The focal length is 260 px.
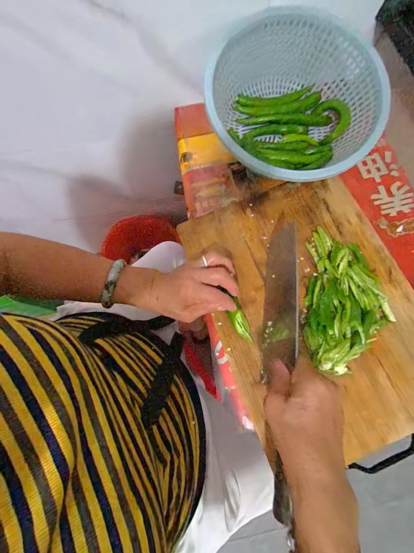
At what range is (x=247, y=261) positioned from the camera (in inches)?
16.00

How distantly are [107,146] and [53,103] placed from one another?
0.472 ft

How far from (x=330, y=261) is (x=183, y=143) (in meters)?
0.354

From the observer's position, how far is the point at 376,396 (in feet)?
1.149

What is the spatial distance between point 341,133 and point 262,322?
0.355 m

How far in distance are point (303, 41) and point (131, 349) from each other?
22.28 inches

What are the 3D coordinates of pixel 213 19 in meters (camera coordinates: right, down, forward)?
(0.011, -0.421, 0.397)

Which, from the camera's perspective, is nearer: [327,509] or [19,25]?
[327,509]

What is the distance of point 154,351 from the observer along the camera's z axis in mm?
402

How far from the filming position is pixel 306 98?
0.460 m

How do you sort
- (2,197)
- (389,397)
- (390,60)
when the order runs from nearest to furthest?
(389,397)
(390,60)
(2,197)

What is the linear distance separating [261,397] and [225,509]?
188 mm

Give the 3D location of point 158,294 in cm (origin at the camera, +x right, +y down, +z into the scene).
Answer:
(-6.7, 2.4, 35.8)

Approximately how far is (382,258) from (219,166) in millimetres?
321

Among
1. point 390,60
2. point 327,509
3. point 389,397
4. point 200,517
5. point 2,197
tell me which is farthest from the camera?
point 2,197

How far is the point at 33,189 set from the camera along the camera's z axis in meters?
0.699

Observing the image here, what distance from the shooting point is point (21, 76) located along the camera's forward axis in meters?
0.451

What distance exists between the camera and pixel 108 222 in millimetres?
888

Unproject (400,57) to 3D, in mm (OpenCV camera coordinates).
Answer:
(332, -377, 420)

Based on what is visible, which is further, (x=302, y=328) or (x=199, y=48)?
(x=199, y=48)

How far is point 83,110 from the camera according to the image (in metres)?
0.541

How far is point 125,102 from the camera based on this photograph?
21.23 inches

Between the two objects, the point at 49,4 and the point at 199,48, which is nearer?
the point at 49,4
